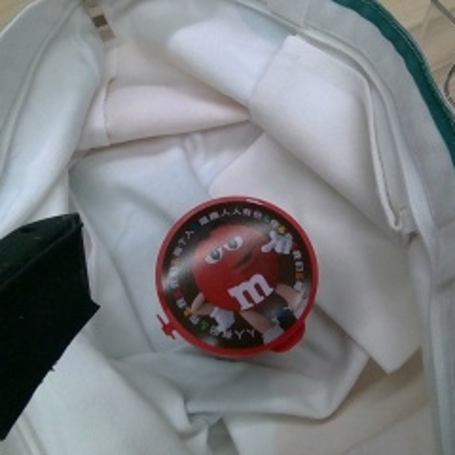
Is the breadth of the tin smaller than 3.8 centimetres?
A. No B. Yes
A.
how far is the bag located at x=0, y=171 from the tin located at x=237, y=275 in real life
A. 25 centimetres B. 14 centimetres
B.
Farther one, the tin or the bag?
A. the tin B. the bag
B.
